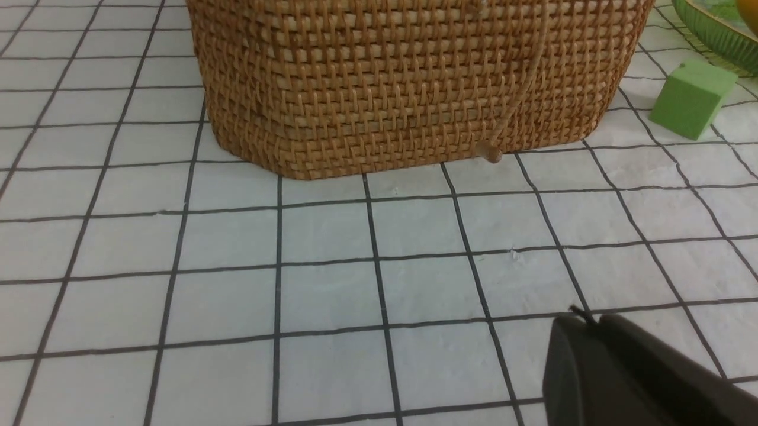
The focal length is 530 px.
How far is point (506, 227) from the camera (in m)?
0.29
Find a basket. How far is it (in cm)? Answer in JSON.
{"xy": [414, 77], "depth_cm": 27.1}
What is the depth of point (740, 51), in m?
0.39
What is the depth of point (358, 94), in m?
0.27
